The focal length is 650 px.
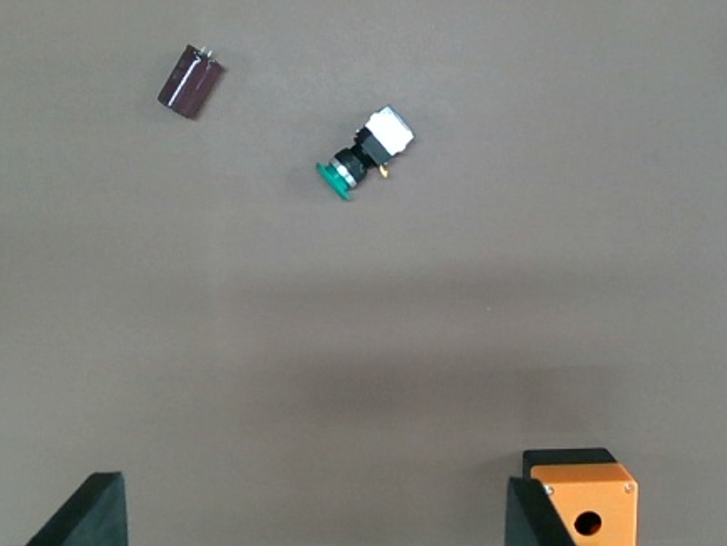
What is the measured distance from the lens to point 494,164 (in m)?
0.533

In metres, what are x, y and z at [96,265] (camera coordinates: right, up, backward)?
(-0.229, 0.007, -0.555)

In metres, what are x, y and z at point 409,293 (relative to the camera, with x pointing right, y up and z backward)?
(0.039, -0.018, -0.553)

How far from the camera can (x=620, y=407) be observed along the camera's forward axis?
1.856 ft

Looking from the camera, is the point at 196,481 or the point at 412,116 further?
the point at 196,481

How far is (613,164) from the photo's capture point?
0.530 meters

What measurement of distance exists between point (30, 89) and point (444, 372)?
42.2 cm

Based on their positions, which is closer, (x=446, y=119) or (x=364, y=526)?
(x=446, y=119)

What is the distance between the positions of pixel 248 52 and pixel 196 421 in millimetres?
320

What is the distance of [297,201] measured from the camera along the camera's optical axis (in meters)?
0.542

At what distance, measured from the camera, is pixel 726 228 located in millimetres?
537

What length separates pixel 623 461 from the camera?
0.574m

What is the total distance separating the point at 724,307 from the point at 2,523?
67.2 centimetres

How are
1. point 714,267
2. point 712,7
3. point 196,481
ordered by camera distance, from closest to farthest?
point 712,7 < point 714,267 < point 196,481

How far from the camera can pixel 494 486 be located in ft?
1.905

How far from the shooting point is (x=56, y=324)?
56.4 cm

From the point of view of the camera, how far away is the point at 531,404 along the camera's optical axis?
0.567 m

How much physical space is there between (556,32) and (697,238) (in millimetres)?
208

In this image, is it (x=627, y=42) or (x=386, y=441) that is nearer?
(x=627, y=42)

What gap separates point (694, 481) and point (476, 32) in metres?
0.434

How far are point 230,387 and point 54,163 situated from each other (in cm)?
24.2

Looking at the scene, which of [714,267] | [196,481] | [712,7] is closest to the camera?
[712,7]

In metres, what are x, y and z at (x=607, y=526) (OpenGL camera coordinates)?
(0.195, -0.203, -0.522)
